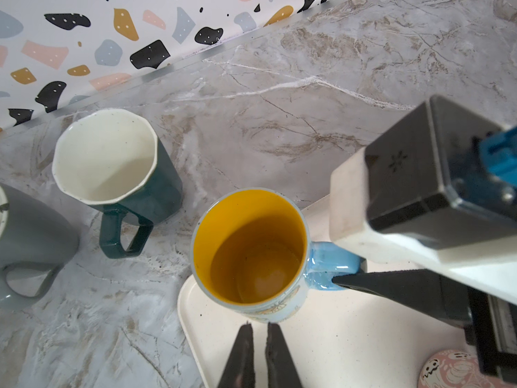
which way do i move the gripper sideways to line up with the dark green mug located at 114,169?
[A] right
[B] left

[B]

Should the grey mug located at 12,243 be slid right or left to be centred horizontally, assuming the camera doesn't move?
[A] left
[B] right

[B]

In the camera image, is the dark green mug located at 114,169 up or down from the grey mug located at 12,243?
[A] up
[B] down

[A]

